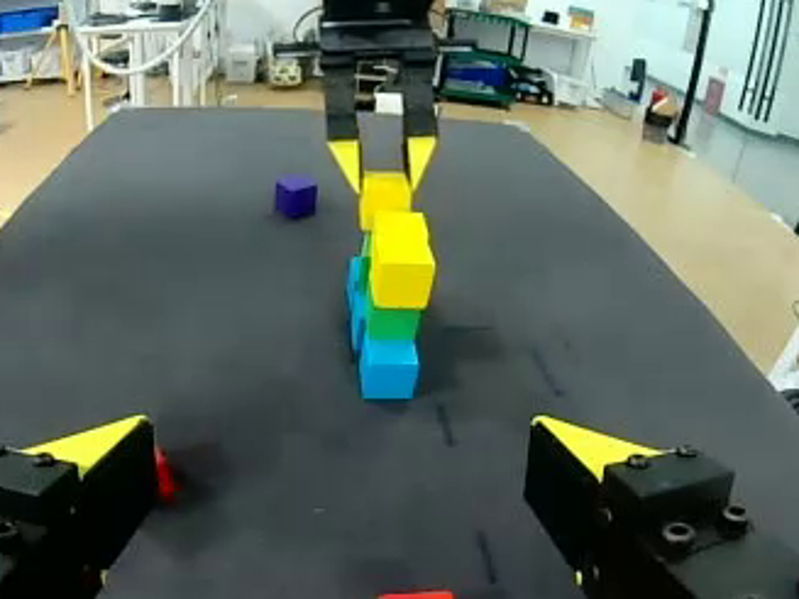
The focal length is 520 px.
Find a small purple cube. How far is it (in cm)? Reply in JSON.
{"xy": [291, 189], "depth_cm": 47.8}
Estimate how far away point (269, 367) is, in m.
0.315
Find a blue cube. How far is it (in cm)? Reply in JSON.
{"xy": [389, 365], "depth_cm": 28.9}
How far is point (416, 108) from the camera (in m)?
0.333
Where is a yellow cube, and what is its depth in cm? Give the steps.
Location: (401, 248)
Opposite edges: (372, 261), (433, 261)
Apparent size = 433 - 372 = 61 px
Physical size ≈ 3.2 cm
Distance = focal length · physical size / apparent size = 520 · 3.2 / 61 = 27.3 cm
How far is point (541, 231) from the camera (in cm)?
51.3
